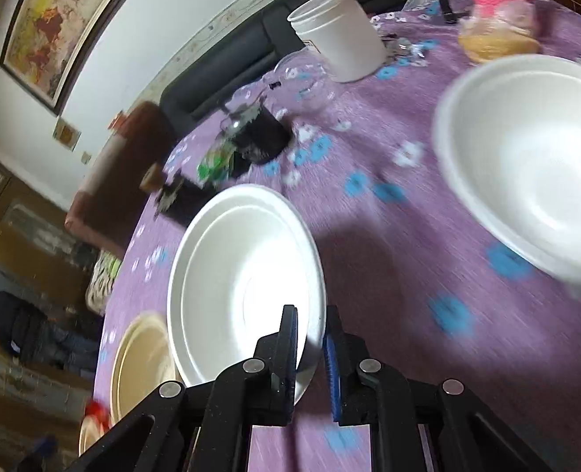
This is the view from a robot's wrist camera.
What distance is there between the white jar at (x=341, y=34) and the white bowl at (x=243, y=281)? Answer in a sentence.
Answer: The real-world distance between the white jar at (x=341, y=34) and the white bowl at (x=243, y=281) is approximately 271 millimeters.
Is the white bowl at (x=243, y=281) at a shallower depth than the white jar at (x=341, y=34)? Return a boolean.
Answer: true
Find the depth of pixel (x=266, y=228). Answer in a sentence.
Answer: The estimated depth of pixel (x=266, y=228) from the camera is 171 millimeters.
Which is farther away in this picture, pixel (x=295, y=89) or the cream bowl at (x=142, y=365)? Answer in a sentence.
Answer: Between pixel (x=295, y=89) and the cream bowl at (x=142, y=365), the greater distance from the camera belongs to pixel (x=295, y=89).
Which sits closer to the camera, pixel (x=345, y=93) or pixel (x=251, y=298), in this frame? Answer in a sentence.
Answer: Of pixel (x=345, y=93) and pixel (x=251, y=298), the one in front from the camera's view is pixel (x=251, y=298).
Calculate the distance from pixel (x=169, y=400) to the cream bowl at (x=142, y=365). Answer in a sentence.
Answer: The direct distance between pixel (x=169, y=400) and the cream bowl at (x=142, y=365) works out to 243 millimeters.
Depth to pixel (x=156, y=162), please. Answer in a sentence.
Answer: Seen from the camera, pixel (x=156, y=162) lies at a depth of 1460 millimeters.
